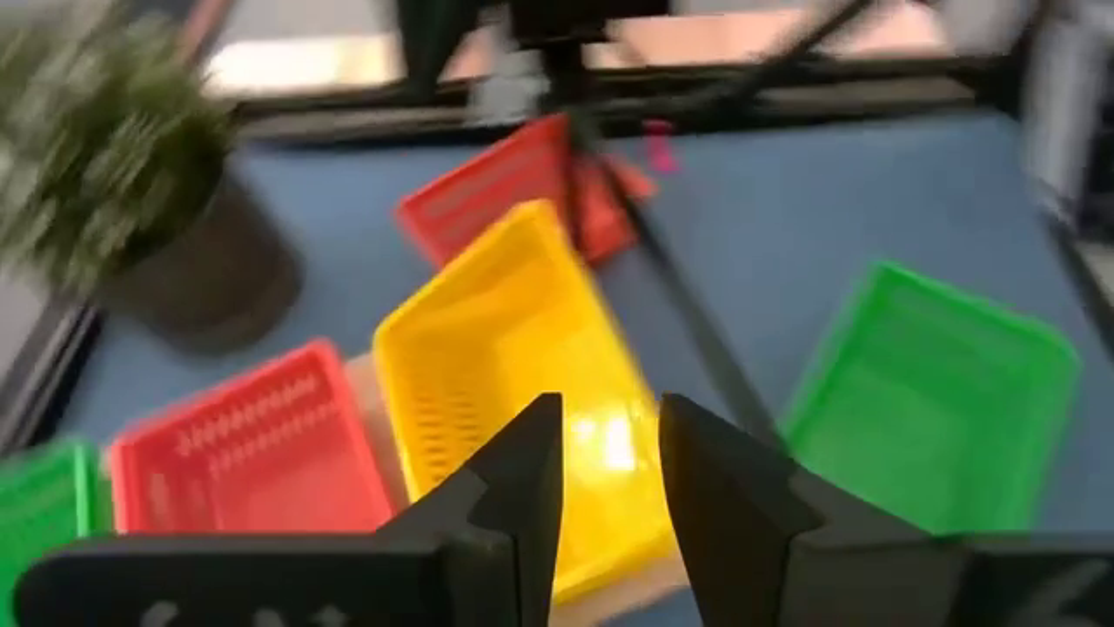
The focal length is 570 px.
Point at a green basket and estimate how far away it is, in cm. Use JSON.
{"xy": [933, 399], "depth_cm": 35.4}
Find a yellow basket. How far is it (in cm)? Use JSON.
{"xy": [500, 337], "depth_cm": 32.3}
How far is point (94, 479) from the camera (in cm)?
27.0
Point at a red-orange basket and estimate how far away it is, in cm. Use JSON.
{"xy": [249, 462], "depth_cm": 31.6}
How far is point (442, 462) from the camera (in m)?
0.27
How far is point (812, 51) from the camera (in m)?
0.43
